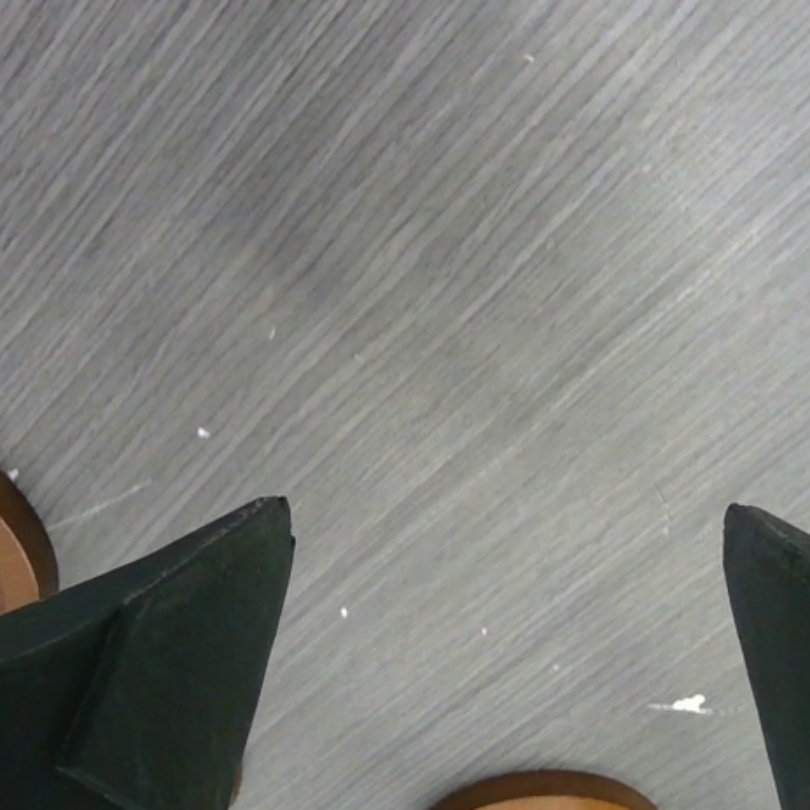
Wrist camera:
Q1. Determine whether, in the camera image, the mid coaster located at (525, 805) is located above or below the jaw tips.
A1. below

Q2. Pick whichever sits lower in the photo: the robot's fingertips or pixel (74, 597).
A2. pixel (74, 597)

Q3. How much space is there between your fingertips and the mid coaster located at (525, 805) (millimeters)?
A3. 180 millimetres

